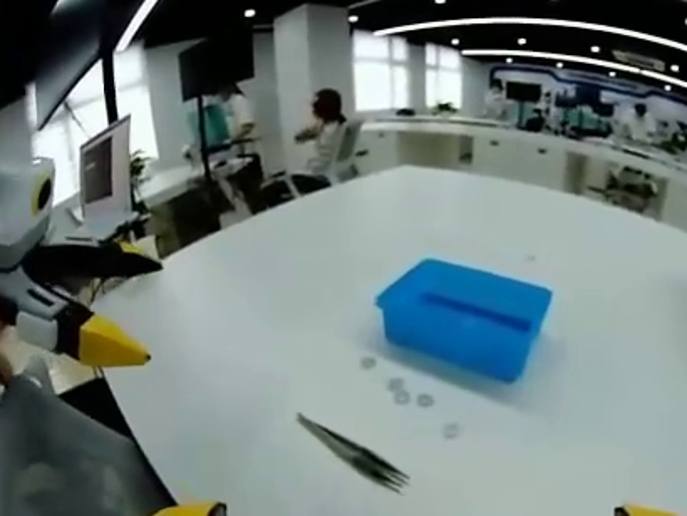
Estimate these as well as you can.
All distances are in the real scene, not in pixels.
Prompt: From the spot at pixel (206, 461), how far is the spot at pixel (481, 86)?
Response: 6.64 metres

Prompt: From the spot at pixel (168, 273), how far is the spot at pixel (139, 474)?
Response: 0.48 metres

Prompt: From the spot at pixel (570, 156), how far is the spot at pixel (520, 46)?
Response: 3.91 metres

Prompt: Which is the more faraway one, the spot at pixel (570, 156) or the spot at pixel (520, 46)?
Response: The spot at pixel (520, 46)

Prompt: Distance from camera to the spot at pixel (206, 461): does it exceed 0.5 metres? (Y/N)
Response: N

